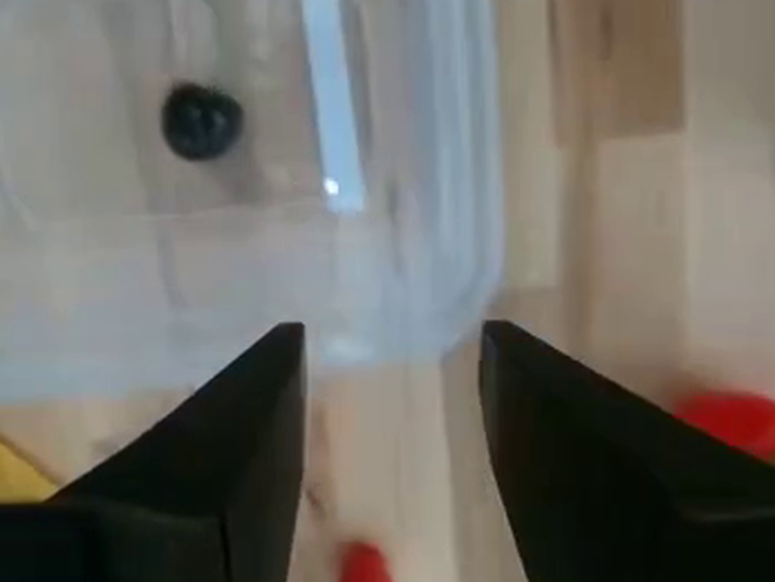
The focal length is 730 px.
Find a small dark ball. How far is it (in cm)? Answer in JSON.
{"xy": [200, 124], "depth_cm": 23.1}
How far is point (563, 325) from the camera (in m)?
0.262
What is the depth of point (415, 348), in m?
0.263
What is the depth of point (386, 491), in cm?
27.5
